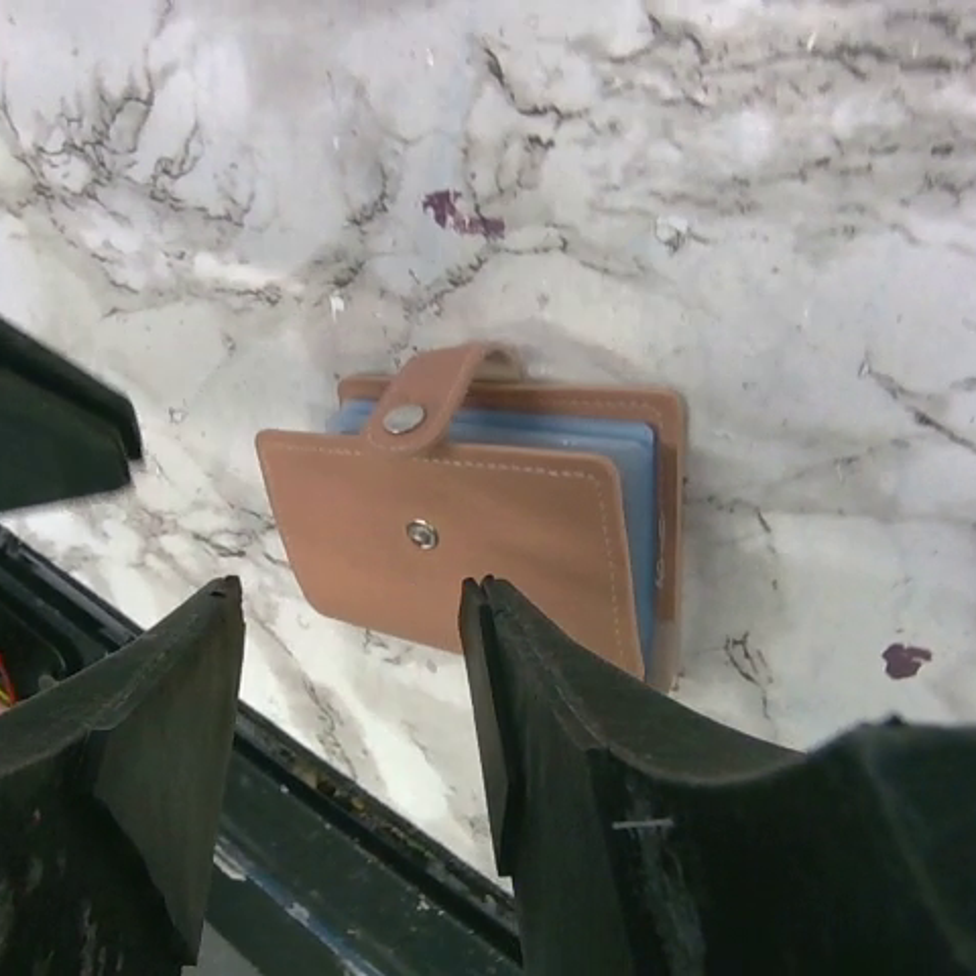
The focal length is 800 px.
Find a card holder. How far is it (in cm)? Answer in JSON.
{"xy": [458, 468], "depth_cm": 18.4}
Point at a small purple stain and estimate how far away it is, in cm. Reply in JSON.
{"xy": [905, 659], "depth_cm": 16.9}
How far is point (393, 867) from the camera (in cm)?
30.7
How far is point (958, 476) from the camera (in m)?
0.15
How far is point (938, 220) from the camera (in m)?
0.14
